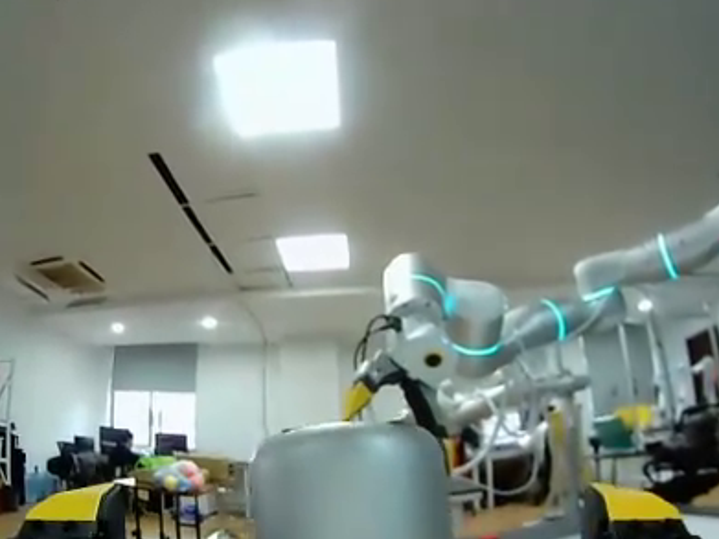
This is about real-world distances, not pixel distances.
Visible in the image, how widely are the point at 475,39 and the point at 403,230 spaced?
184.6 cm

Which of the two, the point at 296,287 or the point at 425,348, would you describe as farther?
the point at 296,287

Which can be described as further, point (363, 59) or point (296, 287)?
point (296, 287)

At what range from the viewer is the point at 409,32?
1617 millimetres

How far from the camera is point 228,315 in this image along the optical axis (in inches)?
174.43

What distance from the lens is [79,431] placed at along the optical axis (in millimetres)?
4149

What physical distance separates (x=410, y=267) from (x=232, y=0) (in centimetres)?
154.7

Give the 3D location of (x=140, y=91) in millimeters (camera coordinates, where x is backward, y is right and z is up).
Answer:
(-1688, -1144, 997)

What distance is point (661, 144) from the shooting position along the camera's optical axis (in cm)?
212.1

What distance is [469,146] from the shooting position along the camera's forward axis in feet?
7.77

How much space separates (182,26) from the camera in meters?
1.42

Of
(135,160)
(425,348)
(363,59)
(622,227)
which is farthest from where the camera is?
(622,227)

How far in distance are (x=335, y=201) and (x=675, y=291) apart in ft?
15.63

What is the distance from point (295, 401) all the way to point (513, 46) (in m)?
4.44

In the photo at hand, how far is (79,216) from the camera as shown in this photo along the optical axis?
8.223ft

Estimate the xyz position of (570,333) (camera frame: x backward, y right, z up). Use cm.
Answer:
(-64.7, 39.7, -10.9)

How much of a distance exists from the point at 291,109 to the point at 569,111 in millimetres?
1638

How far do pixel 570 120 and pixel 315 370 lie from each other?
408.6 cm

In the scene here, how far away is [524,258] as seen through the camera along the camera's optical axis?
147.98 inches

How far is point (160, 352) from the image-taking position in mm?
4871

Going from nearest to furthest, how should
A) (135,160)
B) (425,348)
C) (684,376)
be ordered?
(425,348) < (135,160) < (684,376)

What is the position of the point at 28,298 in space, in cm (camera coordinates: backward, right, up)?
(-352.5, -408.5, -17.8)

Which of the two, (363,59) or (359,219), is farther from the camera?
(359,219)
